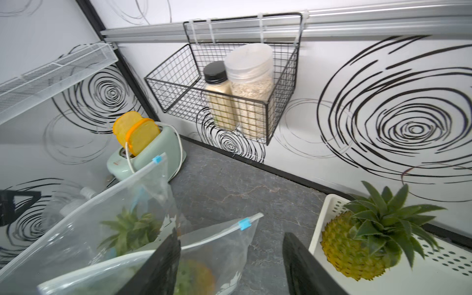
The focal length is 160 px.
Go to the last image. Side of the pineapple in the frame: right.
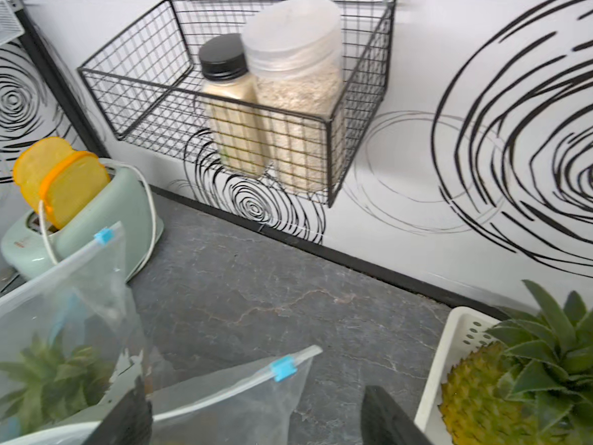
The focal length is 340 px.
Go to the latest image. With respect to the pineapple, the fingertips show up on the left side of the frame.
